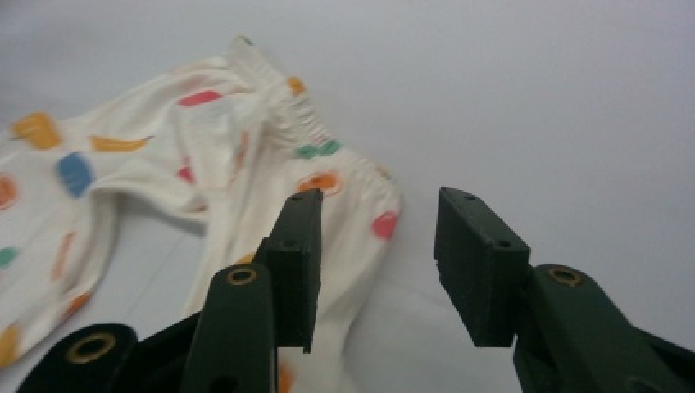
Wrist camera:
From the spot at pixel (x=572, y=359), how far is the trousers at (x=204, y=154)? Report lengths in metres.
It comes to 0.220 m.
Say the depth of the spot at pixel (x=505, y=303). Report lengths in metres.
0.075 m from the camera.
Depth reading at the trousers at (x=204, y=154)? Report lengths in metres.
0.227 m or so.
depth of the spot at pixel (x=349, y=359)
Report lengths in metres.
It's 0.158 m away.
